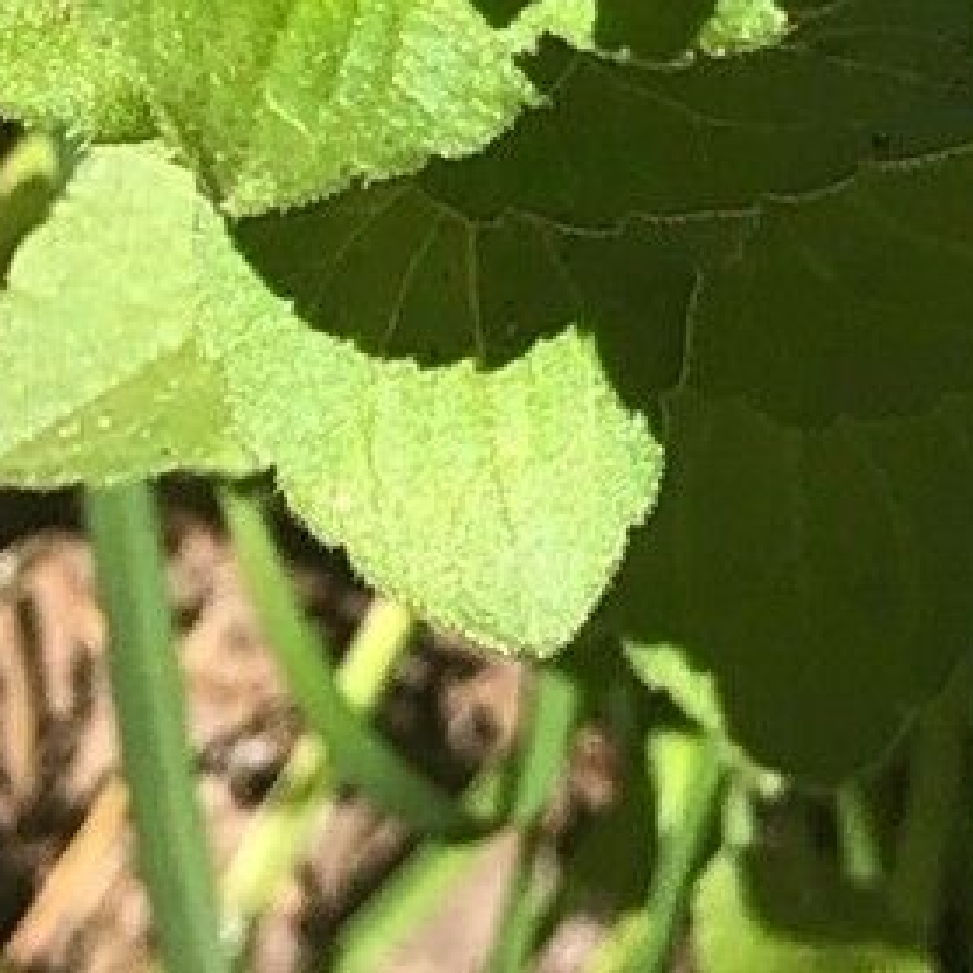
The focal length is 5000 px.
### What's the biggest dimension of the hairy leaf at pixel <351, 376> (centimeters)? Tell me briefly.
Probably 2.2 cm.

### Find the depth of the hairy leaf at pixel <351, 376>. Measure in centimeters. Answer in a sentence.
That's 16.8 cm.

